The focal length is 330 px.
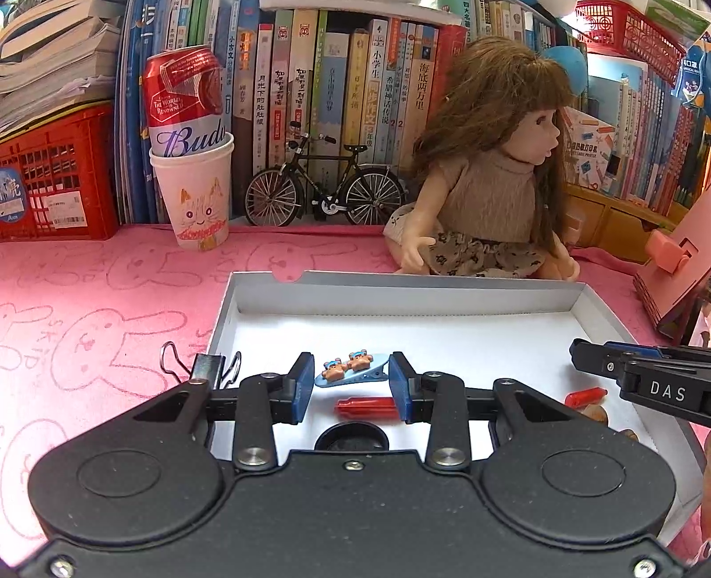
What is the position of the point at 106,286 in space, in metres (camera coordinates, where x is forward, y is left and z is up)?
(0.228, 0.213, -0.005)

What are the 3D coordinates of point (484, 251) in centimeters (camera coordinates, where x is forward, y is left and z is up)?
(29.6, -12.4, 2.7)

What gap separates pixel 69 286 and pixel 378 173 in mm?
334

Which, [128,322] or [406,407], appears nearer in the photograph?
[406,407]

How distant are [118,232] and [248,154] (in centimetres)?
17.3

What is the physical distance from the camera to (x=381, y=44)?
28.2 centimetres

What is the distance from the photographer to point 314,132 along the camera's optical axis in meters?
0.33

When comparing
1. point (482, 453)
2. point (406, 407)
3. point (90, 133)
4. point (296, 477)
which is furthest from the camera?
point (90, 133)

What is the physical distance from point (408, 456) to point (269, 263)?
24.7cm

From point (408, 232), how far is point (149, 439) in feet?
0.76

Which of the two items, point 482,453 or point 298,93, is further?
point 298,93

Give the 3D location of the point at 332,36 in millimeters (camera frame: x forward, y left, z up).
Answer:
(278, 22, 255)

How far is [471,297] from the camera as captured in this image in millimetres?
240

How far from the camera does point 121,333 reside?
0.19m

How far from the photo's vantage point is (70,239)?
0.917ft

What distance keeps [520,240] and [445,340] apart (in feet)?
0.45

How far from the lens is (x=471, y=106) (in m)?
0.21

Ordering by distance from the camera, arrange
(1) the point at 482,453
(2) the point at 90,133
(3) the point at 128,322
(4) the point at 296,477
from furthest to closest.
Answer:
(2) the point at 90,133, (3) the point at 128,322, (1) the point at 482,453, (4) the point at 296,477

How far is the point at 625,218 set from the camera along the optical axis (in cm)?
36.5

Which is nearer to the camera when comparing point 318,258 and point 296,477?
point 296,477

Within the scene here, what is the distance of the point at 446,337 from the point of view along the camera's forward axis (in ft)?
0.75

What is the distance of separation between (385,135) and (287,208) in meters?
0.13

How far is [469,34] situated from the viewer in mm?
280
